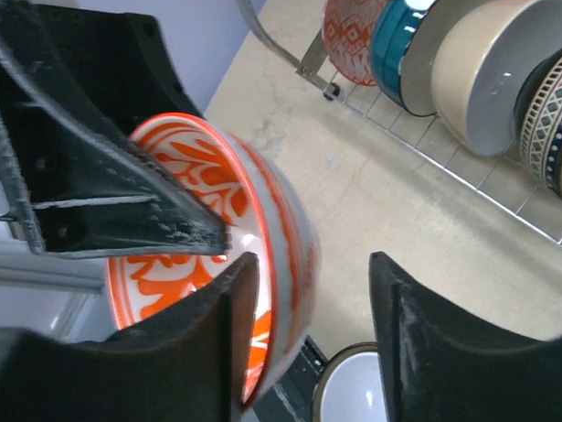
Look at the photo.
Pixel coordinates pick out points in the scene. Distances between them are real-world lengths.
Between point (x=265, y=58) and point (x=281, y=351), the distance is 613 mm.
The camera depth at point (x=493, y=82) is 248 mm.
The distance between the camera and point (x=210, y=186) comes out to 182 mm.
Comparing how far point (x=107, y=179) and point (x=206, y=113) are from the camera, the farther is point (x=206, y=113).
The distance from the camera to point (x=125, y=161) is 153 mm.
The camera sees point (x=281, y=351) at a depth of 122 mm.
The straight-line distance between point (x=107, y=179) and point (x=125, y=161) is 14 mm.
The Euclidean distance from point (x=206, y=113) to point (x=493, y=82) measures 581 mm.
